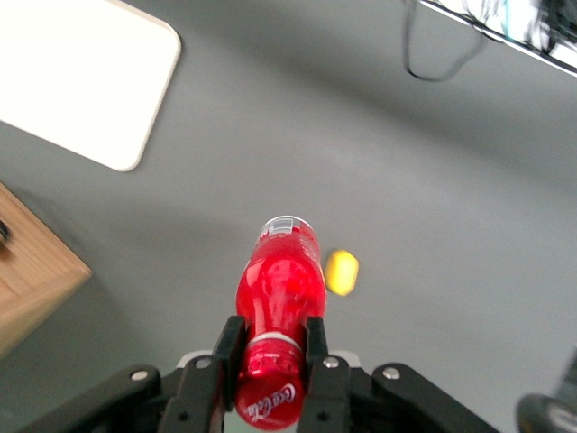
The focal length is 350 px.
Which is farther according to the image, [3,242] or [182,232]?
[182,232]

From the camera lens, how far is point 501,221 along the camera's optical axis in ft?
2.204

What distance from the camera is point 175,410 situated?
0.261ft

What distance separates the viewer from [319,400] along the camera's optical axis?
0.274 ft

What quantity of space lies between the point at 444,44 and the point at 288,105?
298 mm

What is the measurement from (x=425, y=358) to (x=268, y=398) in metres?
0.697

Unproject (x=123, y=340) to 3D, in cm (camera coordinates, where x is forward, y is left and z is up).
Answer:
(68.4, 33.7, -24.6)

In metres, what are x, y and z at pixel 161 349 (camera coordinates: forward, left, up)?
(0.689, 0.261, -0.265)

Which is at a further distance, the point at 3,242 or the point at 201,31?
the point at 201,31

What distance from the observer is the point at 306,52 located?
61.0 cm

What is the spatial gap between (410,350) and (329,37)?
2.045 ft

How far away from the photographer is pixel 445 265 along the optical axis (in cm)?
68.2

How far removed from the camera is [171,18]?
59.3 cm

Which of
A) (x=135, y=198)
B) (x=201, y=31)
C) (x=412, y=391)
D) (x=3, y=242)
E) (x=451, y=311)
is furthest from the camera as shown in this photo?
(x=451, y=311)

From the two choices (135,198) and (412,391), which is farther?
(135,198)

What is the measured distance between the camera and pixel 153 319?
67.9cm

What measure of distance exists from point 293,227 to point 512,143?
23.07 inches

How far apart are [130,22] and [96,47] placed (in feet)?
0.239

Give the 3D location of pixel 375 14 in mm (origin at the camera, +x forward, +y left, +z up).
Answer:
(604, -145, 354)

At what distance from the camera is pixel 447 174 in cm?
65.3

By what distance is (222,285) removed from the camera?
672 mm

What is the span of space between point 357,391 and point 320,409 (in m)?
0.024

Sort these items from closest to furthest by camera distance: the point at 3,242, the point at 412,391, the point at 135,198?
the point at 412,391, the point at 3,242, the point at 135,198
